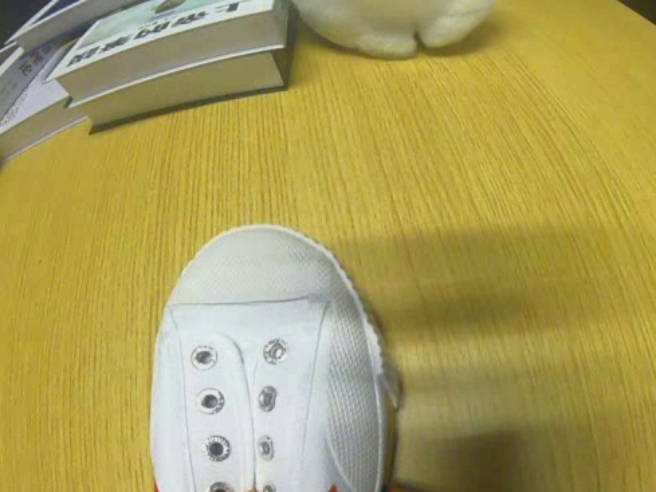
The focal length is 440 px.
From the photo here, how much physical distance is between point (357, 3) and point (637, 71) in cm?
21.8

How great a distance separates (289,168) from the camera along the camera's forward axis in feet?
0.810

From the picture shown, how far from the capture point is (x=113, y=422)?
18.4 cm

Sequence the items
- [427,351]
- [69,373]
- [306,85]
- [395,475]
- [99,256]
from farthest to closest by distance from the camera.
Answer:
[306,85]
[99,256]
[69,373]
[427,351]
[395,475]

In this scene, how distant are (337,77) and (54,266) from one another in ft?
0.777

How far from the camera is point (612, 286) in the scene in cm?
17.6

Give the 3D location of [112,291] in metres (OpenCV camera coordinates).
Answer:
(-0.122, 0.025, 0.227)

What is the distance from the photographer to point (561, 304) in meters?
0.176

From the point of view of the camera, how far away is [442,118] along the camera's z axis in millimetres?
249

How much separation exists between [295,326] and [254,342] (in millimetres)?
16

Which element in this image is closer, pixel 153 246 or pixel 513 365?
pixel 513 365

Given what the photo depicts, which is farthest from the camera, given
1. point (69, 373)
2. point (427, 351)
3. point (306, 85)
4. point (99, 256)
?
point (306, 85)

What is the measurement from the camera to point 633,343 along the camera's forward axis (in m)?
0.159

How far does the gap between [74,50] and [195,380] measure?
316mm

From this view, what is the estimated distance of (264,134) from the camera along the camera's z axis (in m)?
0.267

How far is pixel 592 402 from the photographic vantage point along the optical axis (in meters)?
0.150

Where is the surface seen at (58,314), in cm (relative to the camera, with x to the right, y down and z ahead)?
(-16.2, 4.0, 22.8)

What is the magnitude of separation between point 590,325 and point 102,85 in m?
0.341

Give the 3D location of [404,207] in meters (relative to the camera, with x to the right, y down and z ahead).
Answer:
(0.038, -0.023, 0.218)

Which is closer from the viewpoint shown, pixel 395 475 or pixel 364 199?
pixel 395 475

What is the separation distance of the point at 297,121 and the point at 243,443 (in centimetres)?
21.5

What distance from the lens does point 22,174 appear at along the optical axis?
320 mm

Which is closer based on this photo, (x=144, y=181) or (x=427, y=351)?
(x=427, y=351)
